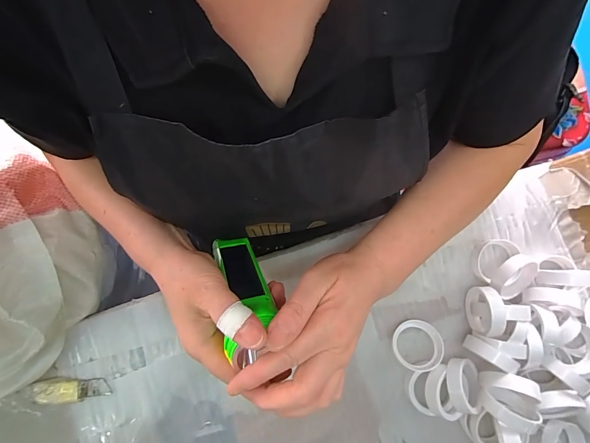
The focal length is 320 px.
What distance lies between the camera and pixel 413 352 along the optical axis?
14.36 inches

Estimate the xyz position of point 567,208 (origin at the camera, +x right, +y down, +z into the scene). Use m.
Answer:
(0.329, -0.015, 0.384)

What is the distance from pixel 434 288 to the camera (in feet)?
1.232

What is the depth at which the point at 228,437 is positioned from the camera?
34.9cm

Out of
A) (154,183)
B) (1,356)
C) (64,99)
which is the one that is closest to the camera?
(64,99)

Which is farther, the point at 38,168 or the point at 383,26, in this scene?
the point at 38,168

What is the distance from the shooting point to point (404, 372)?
36.1cm

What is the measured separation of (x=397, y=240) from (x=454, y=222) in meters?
0.064

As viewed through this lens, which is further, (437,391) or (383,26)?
(437,391)

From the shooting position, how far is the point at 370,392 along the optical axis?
0.357 meters

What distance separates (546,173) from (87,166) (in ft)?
1.708

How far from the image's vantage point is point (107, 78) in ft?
0.601

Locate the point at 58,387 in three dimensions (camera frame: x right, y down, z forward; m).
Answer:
(-0.259, 0.182, 0.349)

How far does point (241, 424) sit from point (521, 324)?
1.029ft

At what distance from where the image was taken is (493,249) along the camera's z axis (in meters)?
0.377

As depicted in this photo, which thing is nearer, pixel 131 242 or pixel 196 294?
pixel 196 294

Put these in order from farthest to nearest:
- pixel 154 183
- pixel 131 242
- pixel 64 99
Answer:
pixel 131 242 > pixel 154 183 > pixel 64 99

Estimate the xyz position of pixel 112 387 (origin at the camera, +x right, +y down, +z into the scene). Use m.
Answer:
(-0.204, 0.185, 0.356)

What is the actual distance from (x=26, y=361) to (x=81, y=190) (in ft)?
0.607

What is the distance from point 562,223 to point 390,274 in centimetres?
26.0

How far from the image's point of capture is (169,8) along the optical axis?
5.63 inches

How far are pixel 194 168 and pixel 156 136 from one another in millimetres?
31

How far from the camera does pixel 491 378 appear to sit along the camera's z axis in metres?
0.324
